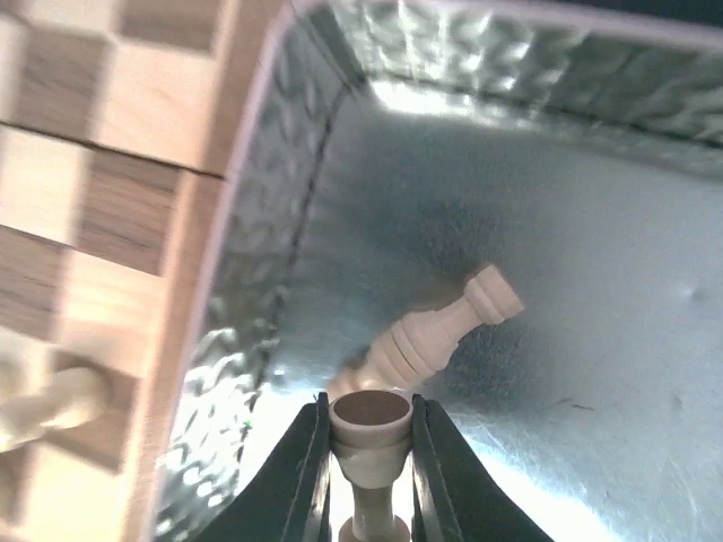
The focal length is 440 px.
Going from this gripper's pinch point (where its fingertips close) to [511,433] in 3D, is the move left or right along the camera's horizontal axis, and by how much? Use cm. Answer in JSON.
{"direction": "right", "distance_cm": 3.9}

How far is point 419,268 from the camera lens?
0.406ft

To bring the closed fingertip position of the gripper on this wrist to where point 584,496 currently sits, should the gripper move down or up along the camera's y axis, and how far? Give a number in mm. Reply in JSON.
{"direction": "down", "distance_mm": 27}

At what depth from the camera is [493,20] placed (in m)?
0.077

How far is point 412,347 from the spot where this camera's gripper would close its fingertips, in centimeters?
2.5

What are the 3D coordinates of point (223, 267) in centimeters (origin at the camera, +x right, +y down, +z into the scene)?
(-2.7, -0.1, 9.1)

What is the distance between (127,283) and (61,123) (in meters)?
0.049

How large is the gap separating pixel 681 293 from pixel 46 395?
0.534 feet

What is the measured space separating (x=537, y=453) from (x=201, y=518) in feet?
0.306

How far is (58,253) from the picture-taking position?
0.124 m

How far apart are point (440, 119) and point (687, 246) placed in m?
0.071

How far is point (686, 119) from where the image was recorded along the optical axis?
0.095m

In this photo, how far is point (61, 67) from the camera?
0.121 meters

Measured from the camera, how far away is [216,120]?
0.112 m

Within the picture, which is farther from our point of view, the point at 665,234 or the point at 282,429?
the point at 282,429

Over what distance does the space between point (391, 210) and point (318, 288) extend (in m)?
0.031

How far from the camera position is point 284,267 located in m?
0.126

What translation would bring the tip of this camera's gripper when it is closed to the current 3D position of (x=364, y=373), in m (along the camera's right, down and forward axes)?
(-0.001, -0.005, 0.028)

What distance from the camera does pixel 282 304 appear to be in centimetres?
13.2

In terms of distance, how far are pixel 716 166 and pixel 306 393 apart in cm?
12.3

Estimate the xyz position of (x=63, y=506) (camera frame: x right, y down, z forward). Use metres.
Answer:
(-0.086, 0.069, 0.128)

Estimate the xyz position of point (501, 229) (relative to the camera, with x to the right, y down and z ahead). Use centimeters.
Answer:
(3.9, -1.1, 11.9)

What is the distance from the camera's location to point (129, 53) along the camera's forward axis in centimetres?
11.6

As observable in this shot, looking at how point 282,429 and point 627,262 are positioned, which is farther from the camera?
point 282,429
